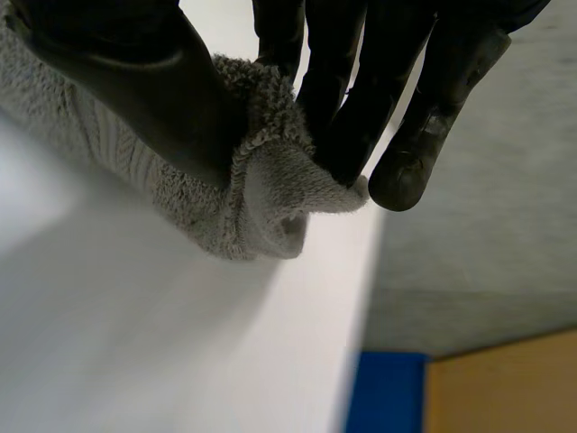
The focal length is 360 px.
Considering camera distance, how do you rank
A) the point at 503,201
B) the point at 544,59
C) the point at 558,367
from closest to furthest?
1. the point at 544,59
2. the point at 503,201
3. the point at 558,367

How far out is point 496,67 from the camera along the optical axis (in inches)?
20.68

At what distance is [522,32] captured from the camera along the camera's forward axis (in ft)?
1.620

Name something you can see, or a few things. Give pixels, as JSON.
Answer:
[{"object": "towel", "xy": [261, 203]}]

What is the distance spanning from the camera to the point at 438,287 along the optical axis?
2.761 ft

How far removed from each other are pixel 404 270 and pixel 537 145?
1.258 feet

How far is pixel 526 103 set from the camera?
1.768 feet

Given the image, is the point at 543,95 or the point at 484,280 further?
the point at 484,280

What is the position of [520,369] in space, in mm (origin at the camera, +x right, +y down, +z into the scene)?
(598, 396, 893)

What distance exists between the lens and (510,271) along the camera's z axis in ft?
2.385

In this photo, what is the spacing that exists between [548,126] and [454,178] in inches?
6.14

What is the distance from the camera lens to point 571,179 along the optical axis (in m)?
0.579

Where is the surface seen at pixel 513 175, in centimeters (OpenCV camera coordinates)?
(39.2, -6.5, 60.6)

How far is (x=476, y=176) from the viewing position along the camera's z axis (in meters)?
0.627

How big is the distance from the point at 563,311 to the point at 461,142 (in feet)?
1.557

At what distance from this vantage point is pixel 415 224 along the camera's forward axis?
0.721m

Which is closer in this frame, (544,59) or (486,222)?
(544,59)

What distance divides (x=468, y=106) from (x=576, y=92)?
14.0cm
